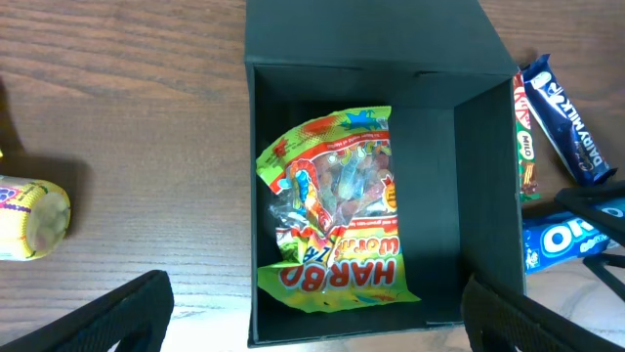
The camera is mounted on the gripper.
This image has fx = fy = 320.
To point the jaws dead-on at the teal-black cardboard box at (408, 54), how much should they move horizontally and vertically in the gripper's own frame?
[A] 7 cm right, then 5 cm down
[B] 7 cm left, then 5 cm down
[C] 7 cm left, then 5 cm up
[D] 7 cm right, then 5 cm up
=> [D]
Please find the distance between the blue Oreo packet at (562, 239) and the gripper's fingertips.
[A] 49 cm
[B] 29 cm
[C] 83 cm
[D] 139 cm
=> [B]
How far must the end effector move forward until its tips are level with the teal-black cardboard box?
[A] 9 cm
[B] 5 cm
[C] 17 cm
=> [C]
